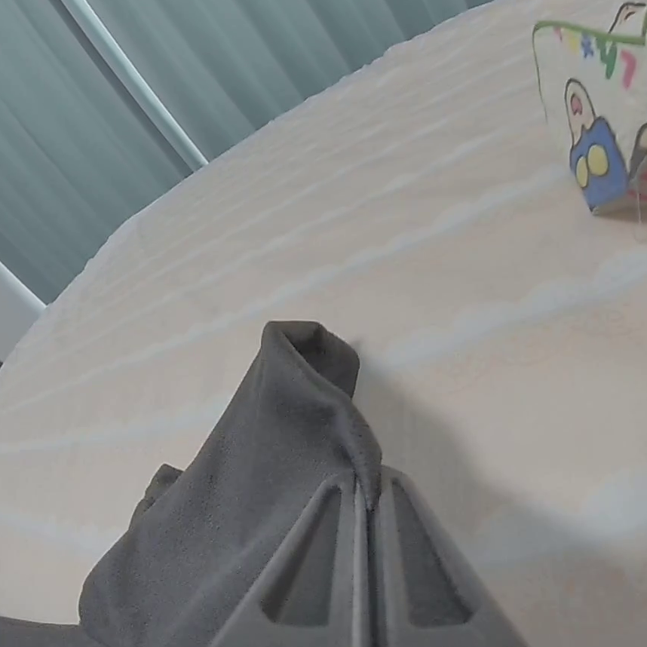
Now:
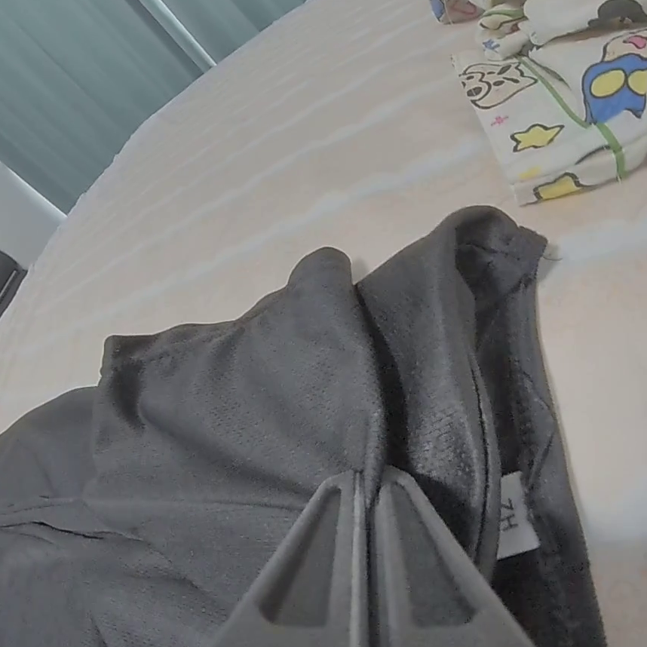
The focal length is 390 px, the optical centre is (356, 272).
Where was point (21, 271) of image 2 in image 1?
out of view
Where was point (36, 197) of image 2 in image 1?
[15, 283]
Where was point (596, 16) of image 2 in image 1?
out of view
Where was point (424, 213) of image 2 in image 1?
out of view
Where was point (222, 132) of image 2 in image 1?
[181, 319]
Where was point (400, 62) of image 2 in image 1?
[528, 315]
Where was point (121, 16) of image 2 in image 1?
[106, 101]
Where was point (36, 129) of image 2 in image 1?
[16, 212]
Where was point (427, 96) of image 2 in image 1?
out of view
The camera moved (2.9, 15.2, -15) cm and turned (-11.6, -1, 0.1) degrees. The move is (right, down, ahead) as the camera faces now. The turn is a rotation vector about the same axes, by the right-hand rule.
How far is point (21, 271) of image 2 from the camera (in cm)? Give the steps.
Match in image 1: out of view, so can't triangulate
Depth by eye ≈ 181.0 cm
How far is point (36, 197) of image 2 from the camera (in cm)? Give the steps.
Match in image 1: (15, 283)
Lens distortion: too large to triangulate
Depth by eye ≈ 196.0 cm
